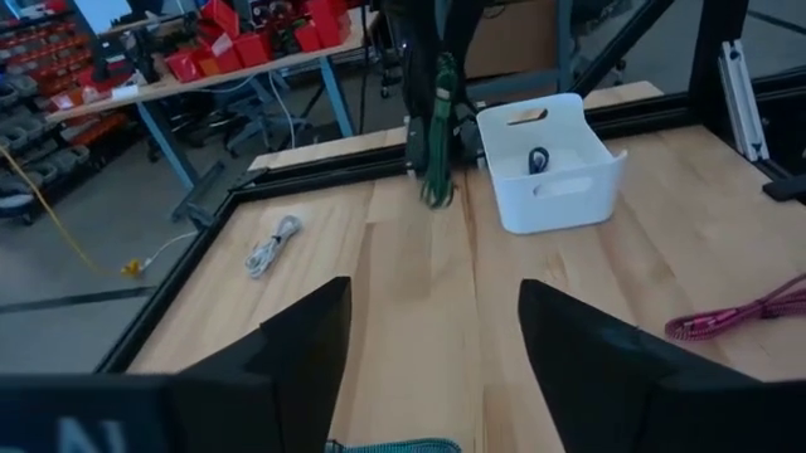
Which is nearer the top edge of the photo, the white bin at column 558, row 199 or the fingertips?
The white bin at column 558, row 199.
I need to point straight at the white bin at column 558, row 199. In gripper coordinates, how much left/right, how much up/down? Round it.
15cm right, then 6cm down.
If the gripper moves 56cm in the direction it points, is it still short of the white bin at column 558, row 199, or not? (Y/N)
N.
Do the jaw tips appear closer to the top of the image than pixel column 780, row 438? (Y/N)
Y.
